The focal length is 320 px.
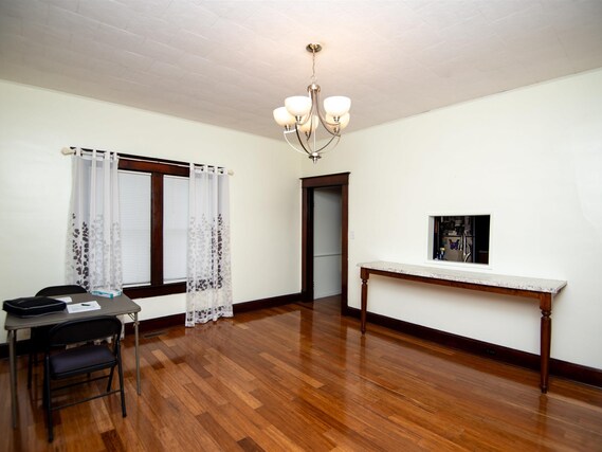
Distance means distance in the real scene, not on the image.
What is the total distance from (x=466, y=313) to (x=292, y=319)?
2332 millimetres

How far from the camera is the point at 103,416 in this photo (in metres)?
2.37

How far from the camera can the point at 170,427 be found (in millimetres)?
2246

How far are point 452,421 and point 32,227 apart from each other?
14.1 ft

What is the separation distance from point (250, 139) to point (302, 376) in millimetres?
3620

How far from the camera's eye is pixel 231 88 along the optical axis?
3.33 meters

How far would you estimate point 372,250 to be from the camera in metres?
4.62

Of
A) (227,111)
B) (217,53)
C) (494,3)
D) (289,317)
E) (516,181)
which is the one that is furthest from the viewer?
(289,317)

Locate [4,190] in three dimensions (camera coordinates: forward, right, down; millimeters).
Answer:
(3229, -2976, -361)

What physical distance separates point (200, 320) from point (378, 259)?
2.64 metres

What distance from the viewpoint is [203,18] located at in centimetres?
220

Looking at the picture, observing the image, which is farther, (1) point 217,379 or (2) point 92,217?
(2) point 92,217

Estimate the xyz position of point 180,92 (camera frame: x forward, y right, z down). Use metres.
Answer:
(3.47, -1.31, -1.45)

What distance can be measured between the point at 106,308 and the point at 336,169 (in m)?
3.69

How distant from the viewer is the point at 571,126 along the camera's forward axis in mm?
2947

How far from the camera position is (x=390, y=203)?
4.40 meters

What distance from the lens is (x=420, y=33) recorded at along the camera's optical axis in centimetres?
232

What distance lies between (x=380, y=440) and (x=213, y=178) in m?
3.76

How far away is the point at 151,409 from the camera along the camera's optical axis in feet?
8.07

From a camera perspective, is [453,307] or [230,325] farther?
[230,325]

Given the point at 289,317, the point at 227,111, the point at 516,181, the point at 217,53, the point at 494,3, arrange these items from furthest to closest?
the point at 289,317
the point at 227,111
the point at 516,181
the point at 217,53
the point at 494,3

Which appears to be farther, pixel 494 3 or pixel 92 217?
pixel 92 217

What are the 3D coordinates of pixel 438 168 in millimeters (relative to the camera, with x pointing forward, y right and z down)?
(3904, 1692, -701)
